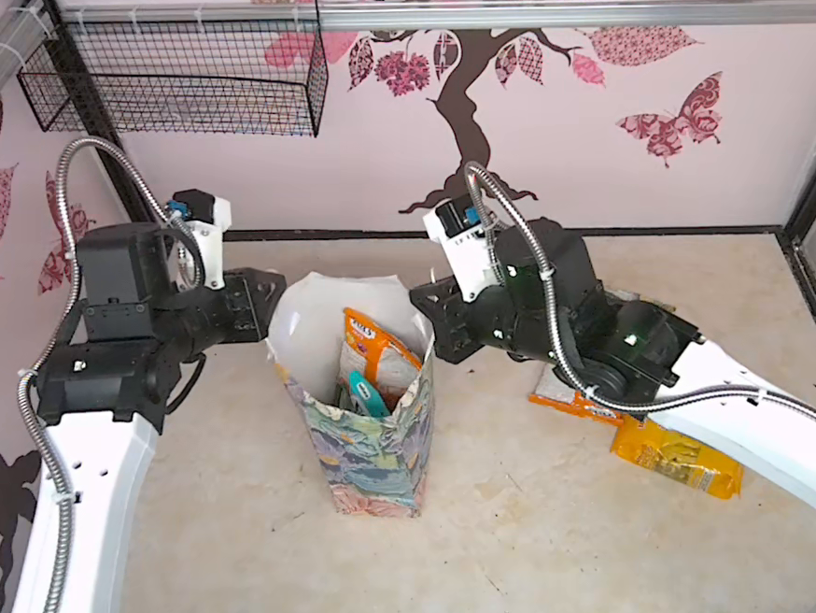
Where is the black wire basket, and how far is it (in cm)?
(236, 81), 81.9 cm
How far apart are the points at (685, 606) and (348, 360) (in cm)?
52.2
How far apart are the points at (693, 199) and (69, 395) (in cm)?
107.6
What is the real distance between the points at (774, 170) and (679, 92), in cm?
27.1
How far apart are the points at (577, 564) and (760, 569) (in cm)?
23.2
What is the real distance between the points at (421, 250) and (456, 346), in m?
0.602
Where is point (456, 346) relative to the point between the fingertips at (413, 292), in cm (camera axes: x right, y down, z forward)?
4.4, 4.9, -8.5
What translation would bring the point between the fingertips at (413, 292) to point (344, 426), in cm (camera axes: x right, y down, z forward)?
-7.2, 14.1, 0.4
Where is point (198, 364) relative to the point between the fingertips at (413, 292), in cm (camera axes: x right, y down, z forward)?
-19.4, 6.7, -8.5
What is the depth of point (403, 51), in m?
1.018
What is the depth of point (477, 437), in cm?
97.4
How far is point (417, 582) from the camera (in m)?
0.847
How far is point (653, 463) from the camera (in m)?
0.919
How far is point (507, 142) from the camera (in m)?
1.151
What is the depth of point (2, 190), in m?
0.855
